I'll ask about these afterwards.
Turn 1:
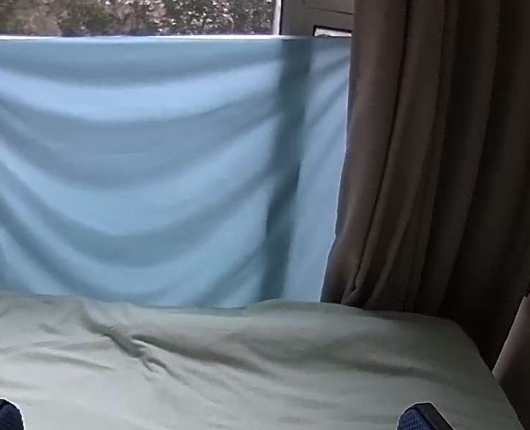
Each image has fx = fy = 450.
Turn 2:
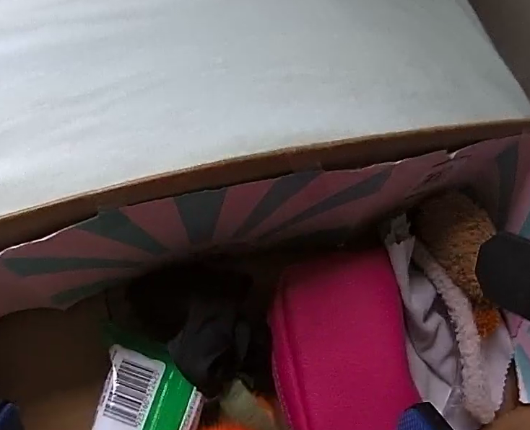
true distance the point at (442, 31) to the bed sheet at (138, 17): 23 cm
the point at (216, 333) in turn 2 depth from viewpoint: 17 cm
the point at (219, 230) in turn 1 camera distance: 118 cm
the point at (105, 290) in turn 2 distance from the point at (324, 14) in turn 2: 24 cm
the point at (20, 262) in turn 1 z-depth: 116 cm
